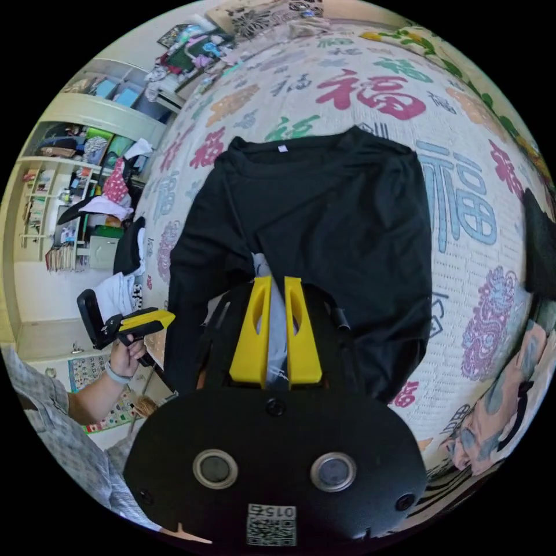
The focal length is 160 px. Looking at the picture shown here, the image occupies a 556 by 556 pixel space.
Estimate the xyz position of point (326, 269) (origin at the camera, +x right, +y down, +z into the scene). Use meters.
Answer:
(0.059, -0.014, 0.184)

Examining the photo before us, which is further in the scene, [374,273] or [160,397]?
[160,397]

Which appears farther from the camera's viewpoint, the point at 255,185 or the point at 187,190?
the point at 187,190

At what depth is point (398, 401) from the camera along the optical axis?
0.143 metres

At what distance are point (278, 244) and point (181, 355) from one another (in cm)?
34.8

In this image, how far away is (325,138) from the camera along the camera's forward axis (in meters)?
0.169

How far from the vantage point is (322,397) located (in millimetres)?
46

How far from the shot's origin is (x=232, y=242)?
24.5cm

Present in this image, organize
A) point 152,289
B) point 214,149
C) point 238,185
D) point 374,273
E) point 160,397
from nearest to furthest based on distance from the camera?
point 374,273, point 238,185, point 214,149, point 152,289, point 160,397

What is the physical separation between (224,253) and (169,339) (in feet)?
0.944

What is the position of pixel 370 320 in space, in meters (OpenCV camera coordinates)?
(0.105, 0.043, 0.162)

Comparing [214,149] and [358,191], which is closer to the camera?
[358,191]

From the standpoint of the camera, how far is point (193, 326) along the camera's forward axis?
30.0 cm

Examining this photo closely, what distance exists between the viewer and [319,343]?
0.232 ft

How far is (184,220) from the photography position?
322 millimetres

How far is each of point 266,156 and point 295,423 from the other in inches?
11.75

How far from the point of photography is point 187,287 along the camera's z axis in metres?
0.302

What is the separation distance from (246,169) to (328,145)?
0.135 metres

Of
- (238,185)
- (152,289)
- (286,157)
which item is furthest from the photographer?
(152,289)

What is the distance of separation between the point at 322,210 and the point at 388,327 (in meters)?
0.157

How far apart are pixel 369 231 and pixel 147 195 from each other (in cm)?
76.0

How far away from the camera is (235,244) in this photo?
243mm

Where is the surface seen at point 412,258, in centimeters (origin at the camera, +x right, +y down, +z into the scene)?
(14.7, -2.5, 13.9)
